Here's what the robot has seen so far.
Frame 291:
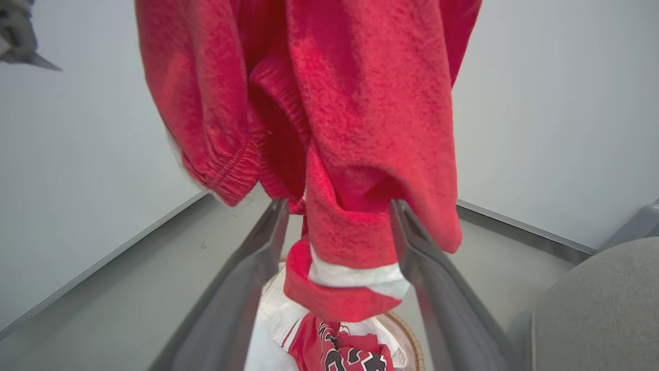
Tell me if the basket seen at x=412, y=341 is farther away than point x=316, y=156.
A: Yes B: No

A

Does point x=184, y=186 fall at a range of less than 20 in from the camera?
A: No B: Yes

A

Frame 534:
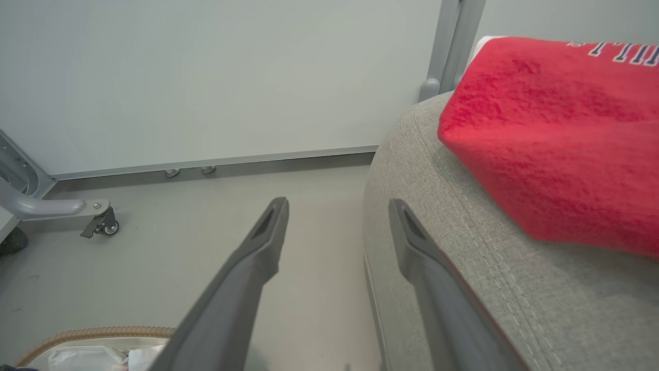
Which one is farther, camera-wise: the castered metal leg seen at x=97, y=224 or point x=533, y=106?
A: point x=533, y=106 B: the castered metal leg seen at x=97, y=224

B

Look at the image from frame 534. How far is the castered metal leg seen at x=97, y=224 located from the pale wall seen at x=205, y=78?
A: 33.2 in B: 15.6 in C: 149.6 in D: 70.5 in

B

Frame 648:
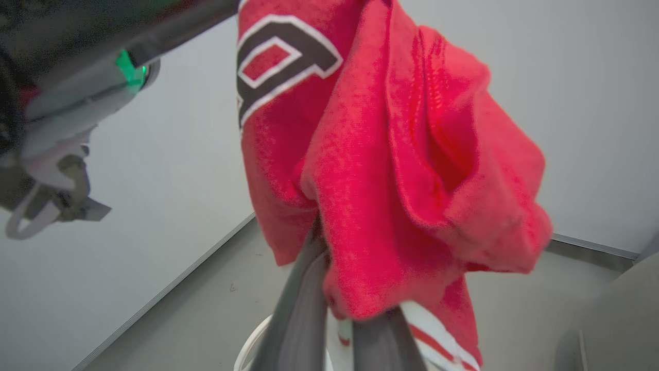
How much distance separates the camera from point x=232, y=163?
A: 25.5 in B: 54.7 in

A

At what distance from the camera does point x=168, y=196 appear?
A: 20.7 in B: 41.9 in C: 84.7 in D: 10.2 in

A

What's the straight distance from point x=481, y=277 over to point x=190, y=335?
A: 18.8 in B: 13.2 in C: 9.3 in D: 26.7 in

D

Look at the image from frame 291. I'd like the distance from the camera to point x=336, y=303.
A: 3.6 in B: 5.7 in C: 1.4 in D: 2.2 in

B

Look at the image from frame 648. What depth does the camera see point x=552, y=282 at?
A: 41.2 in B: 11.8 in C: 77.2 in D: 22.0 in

D

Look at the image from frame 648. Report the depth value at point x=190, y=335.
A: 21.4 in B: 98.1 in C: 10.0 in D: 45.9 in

A

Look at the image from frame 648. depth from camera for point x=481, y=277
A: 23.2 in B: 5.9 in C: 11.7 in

A

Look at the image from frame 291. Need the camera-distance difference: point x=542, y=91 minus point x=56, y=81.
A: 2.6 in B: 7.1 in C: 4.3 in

C

